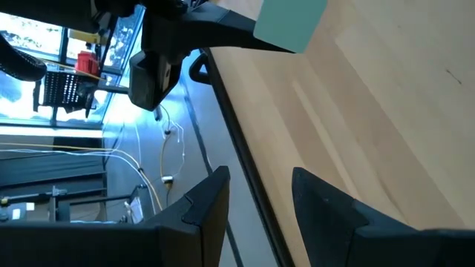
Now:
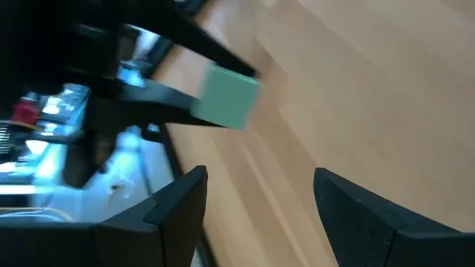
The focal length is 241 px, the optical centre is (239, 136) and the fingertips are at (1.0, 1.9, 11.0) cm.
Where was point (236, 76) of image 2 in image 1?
out of view
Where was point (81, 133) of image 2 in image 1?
[144, 55]
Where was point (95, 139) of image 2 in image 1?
[159, 62]
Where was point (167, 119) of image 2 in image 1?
[226, 42]
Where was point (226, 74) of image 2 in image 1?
out of view
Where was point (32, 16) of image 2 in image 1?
out of view
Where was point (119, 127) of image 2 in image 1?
[181, 49]
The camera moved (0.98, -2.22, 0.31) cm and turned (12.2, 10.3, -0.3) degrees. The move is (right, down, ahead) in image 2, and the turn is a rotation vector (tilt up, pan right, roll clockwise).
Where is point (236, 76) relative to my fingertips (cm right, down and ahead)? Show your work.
Match in image 1: out of view, so can't triangulate
Estimated depth ≈ 14.8 cm
Right of the camera = (x - centre x) · depth / focal length = (236 - 239) · 14.8 / 241 = -0.2 cm
Down from the camera = (y - centre y) · depth / focal length = (76 - 136) · 14.8 / 241 = -3.7 cm
From the fingertips = (right, down, depth) - fingertips = (-0.2, -3.7, 14.8) - (1.0, 1.9, 11.0) = (-1.2, -5.6, 3.8) cm
Between the fingers? no
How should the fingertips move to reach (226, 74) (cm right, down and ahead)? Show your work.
Match in image 1: out of view, so can't triangulate
Estimated depth ≈ 14.7 cm
Right of the camera = (x - centre x) · depth / focal length = (226 - 239) · 14.7 / 241 = -0.8 cm
Down from the camera = (y - centre y) · depth / focal length = (74 - 136) · 14.7 / 241 = -3.8 cm
From the fingertips = (right, down, depth) - fingertips = (-0.8, -3.8, 14.7) - (1.0, 1.9, 11.0) = (-1.8, -5.7, 3.7) cm
Between the fingers? no
